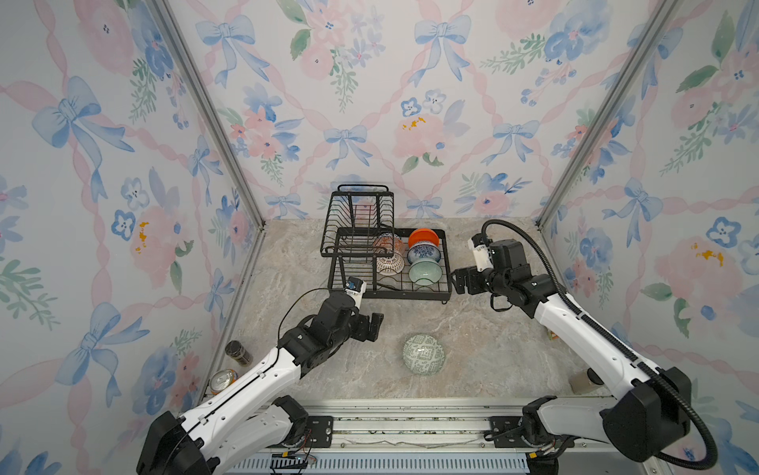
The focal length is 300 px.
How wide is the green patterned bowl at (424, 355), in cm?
11.1
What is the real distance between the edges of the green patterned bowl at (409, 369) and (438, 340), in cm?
11.6
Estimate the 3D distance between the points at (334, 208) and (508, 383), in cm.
74.1
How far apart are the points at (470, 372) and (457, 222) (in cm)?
61.4
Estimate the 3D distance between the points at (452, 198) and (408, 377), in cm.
70.0
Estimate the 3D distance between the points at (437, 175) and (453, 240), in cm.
26.1
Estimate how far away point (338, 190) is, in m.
0.973
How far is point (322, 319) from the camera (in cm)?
59.3
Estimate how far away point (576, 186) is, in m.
1.068
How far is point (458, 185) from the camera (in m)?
1.141
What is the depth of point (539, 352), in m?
0.890
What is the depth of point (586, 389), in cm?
79.0
